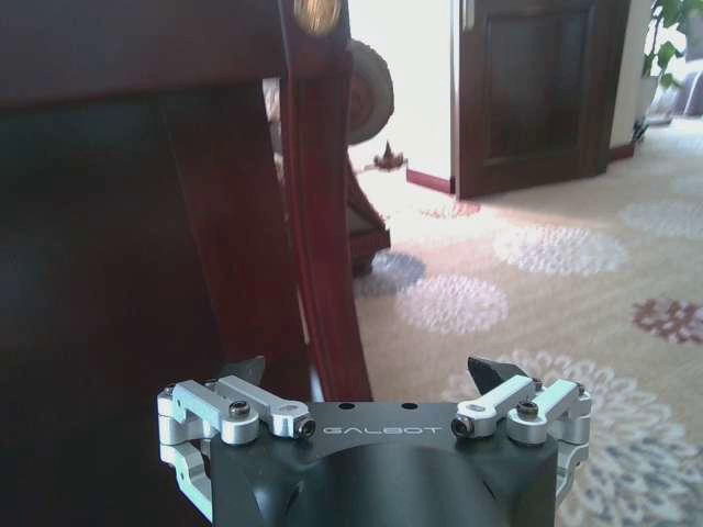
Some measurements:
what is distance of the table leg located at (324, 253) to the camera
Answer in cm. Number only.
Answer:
54.3
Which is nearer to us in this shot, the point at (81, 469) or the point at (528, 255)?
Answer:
point at (81, 469)
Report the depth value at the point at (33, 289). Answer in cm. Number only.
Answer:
72.8
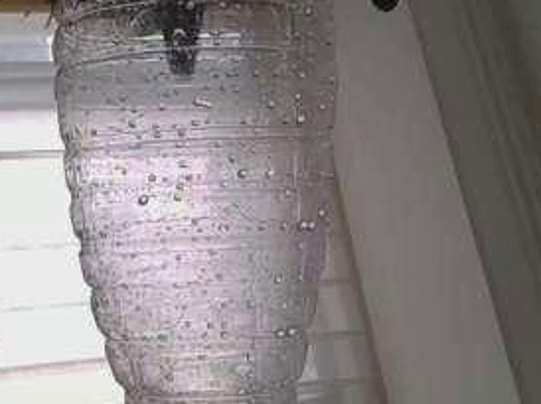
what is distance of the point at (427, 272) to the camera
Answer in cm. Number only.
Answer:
235.2
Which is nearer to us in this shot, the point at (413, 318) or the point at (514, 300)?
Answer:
point at (514, 300)
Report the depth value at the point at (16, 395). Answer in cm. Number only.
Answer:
234.5
